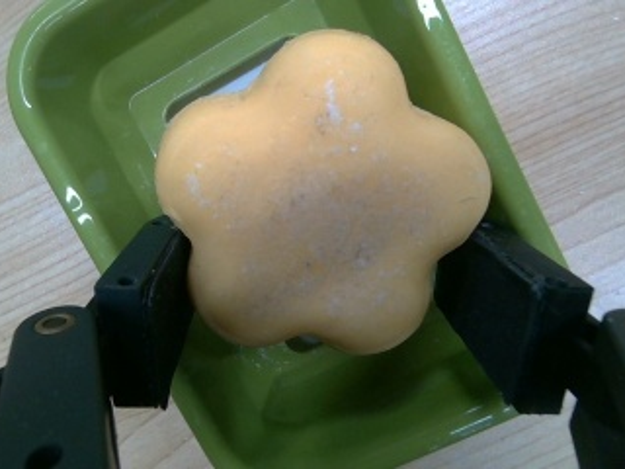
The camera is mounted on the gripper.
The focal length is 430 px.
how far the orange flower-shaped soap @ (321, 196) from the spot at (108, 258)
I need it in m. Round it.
It's about 0.05m.

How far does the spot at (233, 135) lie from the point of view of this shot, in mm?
Maybe 70mm.

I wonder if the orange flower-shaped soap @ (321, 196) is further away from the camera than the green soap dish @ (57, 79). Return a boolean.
False

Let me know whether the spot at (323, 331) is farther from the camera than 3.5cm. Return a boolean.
True

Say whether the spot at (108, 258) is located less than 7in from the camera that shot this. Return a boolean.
True

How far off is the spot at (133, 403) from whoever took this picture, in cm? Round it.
It's roughly 7cm from the lens.

